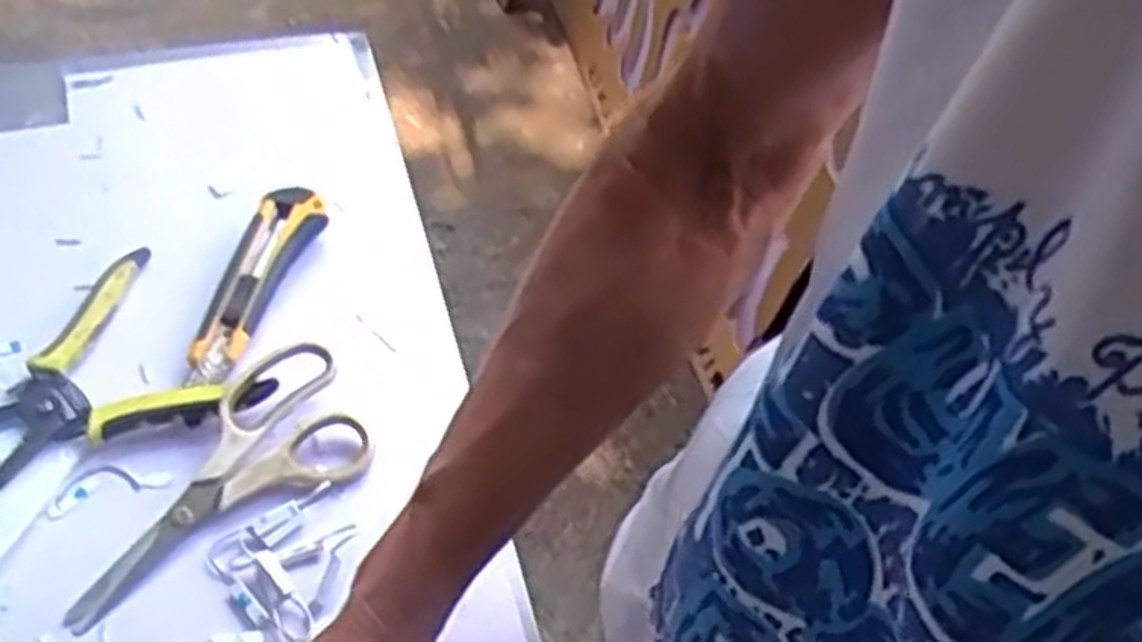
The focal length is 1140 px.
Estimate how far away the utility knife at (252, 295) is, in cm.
67.6
